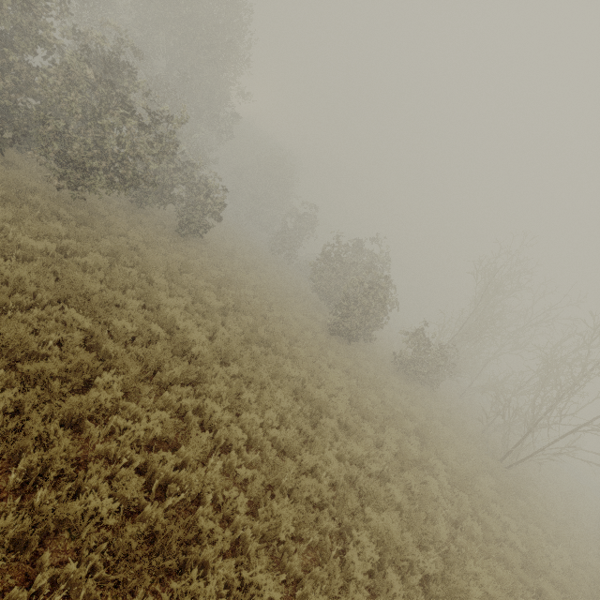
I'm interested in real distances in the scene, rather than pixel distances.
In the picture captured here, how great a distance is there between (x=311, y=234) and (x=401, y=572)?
29.4 m

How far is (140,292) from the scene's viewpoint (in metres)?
9.03

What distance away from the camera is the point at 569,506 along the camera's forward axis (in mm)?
15266

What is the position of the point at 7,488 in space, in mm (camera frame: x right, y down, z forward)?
(-3483, 2253, 3578)

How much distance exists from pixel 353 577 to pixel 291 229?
32.1 m

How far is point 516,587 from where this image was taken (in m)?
7.29

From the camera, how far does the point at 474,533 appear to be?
313 inches

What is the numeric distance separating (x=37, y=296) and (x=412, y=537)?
9443 millimetres

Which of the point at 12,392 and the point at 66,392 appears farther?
the point at 66,392

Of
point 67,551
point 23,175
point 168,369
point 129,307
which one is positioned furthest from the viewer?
point 23,175

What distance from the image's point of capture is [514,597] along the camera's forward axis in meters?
6.68

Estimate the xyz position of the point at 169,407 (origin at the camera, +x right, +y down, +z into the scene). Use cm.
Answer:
(-262, 215, 602)

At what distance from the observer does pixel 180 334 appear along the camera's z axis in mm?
7781

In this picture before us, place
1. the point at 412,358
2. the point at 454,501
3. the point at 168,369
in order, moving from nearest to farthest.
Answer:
the point at 168,369
the point at 454,501
the point at 412,358

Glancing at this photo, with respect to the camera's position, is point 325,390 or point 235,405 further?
point 325,390

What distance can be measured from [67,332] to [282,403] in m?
5.07

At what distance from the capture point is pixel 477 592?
576 cm

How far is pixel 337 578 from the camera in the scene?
14.9 ft

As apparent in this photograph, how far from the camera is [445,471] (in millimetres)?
11070

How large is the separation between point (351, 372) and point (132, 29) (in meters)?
28.9

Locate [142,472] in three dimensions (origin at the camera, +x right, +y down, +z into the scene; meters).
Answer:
(-2.50, 2.72, 4.74)

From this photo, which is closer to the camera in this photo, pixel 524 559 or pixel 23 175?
pixel 524 559

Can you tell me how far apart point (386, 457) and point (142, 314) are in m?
8.20
